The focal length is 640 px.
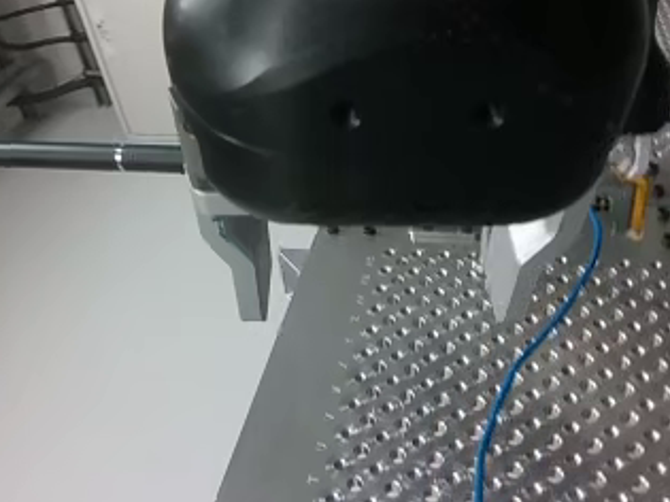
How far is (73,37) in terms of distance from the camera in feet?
6.775

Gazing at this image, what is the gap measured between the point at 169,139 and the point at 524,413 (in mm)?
1820

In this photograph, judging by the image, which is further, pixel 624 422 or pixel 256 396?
pixel 256 396

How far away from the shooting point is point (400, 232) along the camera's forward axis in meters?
0.493

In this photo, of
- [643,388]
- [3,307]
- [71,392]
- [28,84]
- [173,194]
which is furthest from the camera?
[28,84]

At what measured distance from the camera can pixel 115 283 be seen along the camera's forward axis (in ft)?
5.128

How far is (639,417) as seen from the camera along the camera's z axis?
348mm

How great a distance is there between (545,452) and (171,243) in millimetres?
1427

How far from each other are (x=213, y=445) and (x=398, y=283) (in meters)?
0.854

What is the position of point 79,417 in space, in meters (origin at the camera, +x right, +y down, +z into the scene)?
(-0.503, 0.330, 1.270)

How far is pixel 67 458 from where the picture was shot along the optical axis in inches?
47.26

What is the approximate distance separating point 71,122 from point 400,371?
2.060 m

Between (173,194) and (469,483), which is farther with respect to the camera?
(173,194)

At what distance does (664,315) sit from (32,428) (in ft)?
3.967

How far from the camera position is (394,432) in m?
0.357

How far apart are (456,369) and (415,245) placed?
0.398 feet

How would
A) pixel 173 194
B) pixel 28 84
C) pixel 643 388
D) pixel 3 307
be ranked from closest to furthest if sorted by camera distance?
pixel 643 388, pixel 3 307, pixel 173 194, pixel 28 84

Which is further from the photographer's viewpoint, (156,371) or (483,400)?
(156,371)

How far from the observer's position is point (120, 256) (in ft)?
5.378

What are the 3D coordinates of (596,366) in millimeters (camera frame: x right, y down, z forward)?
(152, 68, 377)

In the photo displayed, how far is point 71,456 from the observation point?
1.202 m

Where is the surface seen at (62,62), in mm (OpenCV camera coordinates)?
(-896, -619, 2145)

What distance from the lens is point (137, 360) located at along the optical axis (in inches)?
53.97
